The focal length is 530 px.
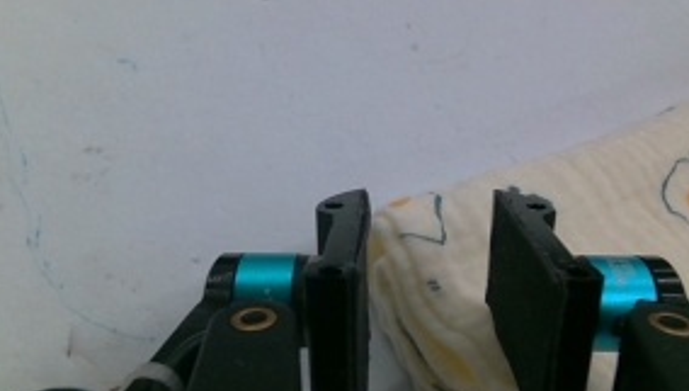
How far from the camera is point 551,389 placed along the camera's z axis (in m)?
0.07

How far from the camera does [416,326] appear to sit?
0.11 m

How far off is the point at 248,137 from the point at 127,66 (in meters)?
0.04

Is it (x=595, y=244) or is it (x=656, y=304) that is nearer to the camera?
(x=656, y=304)

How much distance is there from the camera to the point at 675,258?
125mm

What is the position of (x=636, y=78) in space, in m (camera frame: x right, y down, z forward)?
(0.119, -0.048, 0.207)

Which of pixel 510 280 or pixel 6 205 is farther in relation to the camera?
pixel 6 205

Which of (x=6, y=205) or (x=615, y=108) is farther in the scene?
(x=615, y=108)

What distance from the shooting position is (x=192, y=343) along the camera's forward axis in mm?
74

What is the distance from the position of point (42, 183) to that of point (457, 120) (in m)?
0.12

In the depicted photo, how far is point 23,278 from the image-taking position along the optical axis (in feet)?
0.41

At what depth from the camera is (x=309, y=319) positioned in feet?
0.24

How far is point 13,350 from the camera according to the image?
4.51 inches

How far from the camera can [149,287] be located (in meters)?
0.13

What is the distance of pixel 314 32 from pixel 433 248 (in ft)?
0.35

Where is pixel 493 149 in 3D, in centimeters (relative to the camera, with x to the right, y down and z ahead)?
(4.9, -1.5, 17.1)

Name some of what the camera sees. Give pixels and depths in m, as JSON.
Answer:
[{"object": "cloth", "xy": [435, 285], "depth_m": 0.110}]

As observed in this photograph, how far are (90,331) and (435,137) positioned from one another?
111mm
